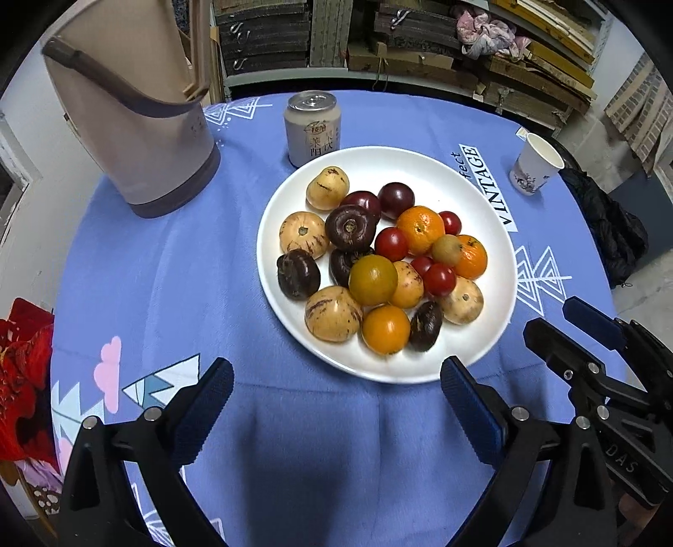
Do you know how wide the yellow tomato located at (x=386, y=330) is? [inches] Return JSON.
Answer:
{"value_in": 1.5}
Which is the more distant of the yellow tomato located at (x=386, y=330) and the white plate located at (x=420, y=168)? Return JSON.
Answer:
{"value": "white plate"}
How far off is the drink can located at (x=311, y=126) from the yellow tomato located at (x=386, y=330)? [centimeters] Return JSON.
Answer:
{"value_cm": 21.5}
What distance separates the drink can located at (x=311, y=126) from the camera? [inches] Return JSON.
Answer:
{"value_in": 9.2}
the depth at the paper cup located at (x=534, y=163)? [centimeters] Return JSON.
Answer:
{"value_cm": 25.6}
